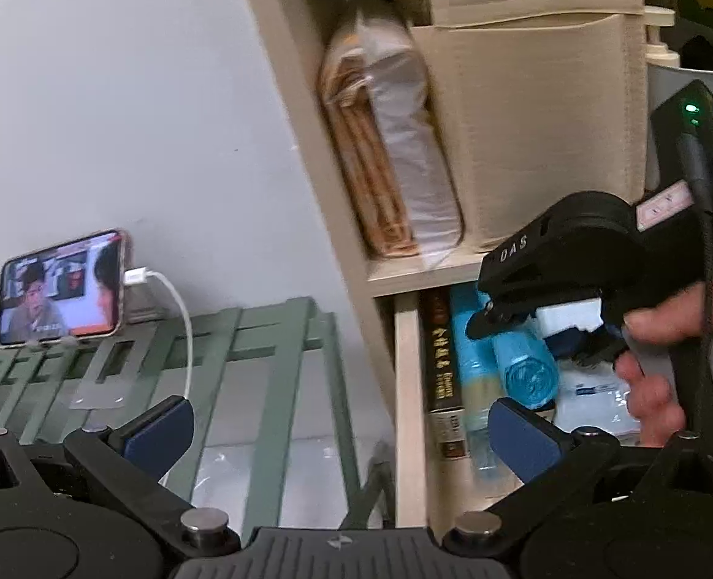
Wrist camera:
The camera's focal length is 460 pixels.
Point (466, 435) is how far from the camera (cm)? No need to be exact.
29
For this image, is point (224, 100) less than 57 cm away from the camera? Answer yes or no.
yes
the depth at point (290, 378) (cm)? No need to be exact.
28
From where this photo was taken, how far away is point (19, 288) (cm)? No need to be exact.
28
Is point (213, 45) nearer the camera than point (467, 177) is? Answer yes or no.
yes
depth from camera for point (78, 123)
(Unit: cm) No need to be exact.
25
